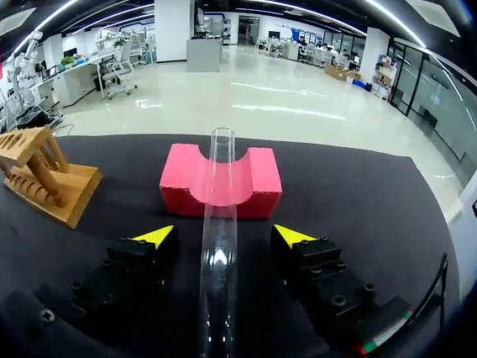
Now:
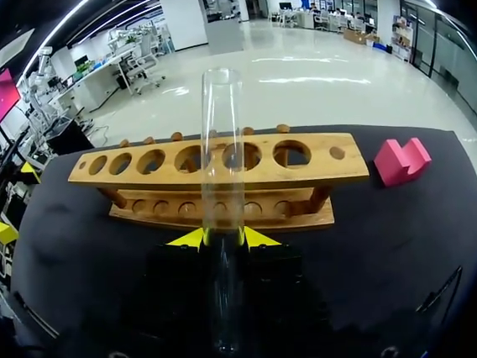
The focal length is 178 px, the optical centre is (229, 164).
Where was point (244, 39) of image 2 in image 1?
[227, 62]
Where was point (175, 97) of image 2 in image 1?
[139, 108]
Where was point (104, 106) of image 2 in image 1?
[77, 104]
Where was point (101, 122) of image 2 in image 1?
[69, 119]
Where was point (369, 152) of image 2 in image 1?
hidden
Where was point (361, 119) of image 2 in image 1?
hidden
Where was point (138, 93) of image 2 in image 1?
[108, 98]
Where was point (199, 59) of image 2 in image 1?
[175, 74]
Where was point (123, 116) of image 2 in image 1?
[90, 118]
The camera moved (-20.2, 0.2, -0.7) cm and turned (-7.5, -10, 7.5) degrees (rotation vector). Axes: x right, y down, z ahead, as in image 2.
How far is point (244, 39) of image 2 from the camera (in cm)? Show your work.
Match in image 1: (227, 62)
Lens distortion: too large to triangulate
Depth by eye ≈ 349.6 cm
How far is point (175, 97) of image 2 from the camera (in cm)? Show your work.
Match in image 1: (139, 108)
Lens distortion: too large to triangulate
Depth by eye ≈ 209.8 cm
